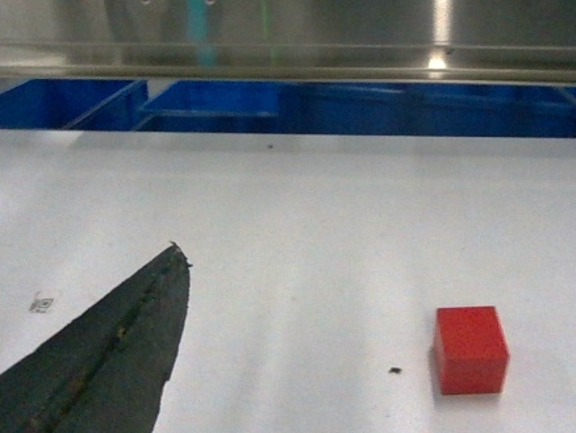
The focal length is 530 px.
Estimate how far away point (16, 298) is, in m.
0.370
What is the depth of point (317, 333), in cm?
34.0
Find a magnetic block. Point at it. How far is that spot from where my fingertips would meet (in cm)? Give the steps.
Where the fingertips would meet: at (406, 267), depth ≈ 10.1 cm
Magnetic block: at (470, 349), depth ≈ 28.8 cm
Forward = object depth - fingertip depth = 28.8 - 10.1 = 18.7 cm
Right of the fingertips ≈ 5.1 cm
Down from the fingertips ≈ 8.7 cm
Distance = sqrt(forward^2 + right^2 + down^2) = sqrt(18.7^2 + 5.1^2 + 8.7^2) = 21.2 cm
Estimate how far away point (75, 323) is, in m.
0.076
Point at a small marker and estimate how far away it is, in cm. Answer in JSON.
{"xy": [41, 303], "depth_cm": 36.5}
